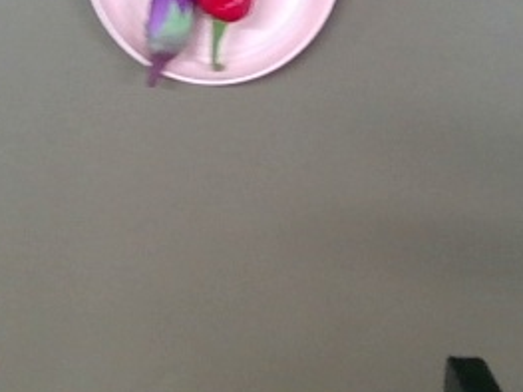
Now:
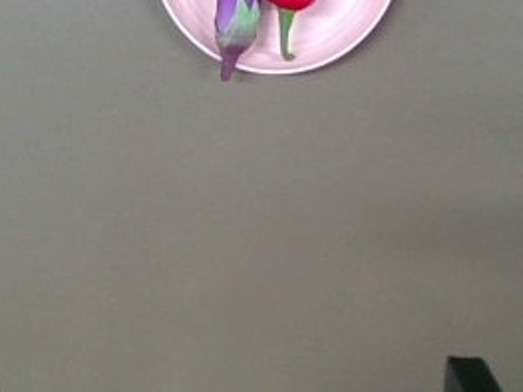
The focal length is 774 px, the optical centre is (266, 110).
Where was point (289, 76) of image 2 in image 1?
[217, 87]
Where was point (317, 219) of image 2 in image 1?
[234, 233]
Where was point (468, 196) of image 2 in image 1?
[386, 218]
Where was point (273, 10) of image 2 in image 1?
[206, 20]
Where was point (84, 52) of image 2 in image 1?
[6, 45]
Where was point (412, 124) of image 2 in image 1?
[336, 144]
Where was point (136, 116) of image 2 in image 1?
[56, 115]
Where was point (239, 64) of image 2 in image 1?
[167, 71]
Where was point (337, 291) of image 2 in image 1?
[249, 306]
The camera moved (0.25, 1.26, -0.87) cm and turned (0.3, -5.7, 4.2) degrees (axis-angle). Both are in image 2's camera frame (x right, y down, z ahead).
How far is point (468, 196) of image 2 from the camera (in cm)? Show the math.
Match in image 1: (386, 218)
Lens distortion: small
With the camera's turn undone = (386, 218) rotated by (-0.3, 5.7, -4.2) degrees = (474, 212)
Disparity in y = 212 - 196 = 16 px
Pixels from centre = 212 - 110 = 102 px
Depth = (focal length * move down - pixels from centre * move ahead) / disparity = (774 * 1.26 - 102 * (-0.87)) / 16 = (975.24 - (-88.74)) / 16 = 1063.98 / 16 = 66.5 cm
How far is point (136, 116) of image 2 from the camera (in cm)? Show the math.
Match in image 1: (56, 115)
Lens distortion: small
With the camera's turn undone = (56, 115) rotated by (-0.3, 5.7, -4.2) degrees = (138, 131)
Disparity in y = 131 - 116 = 15 px
Pixels from centre = 131 - 110 = 21 px
Depth = (focal length * move down - pixels from centre * move ahead) / disparity = (774 * 1.26 - 21 * (-0.87)) / 15 = (975.24 - (-18.27)) / 15 = 993.51 / 15 = 66.2 cm
